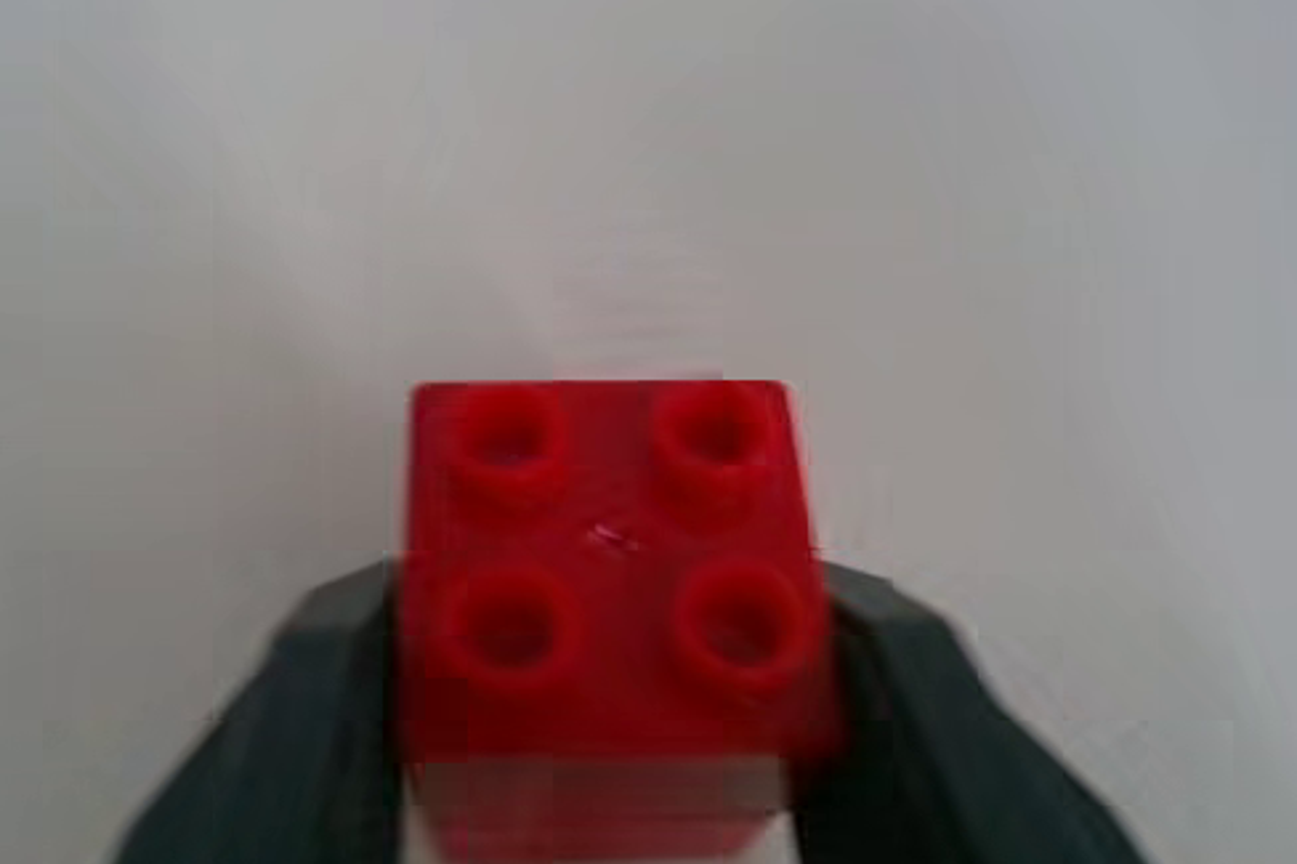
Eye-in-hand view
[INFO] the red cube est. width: 3.1 cm
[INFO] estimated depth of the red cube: 7.6 cm
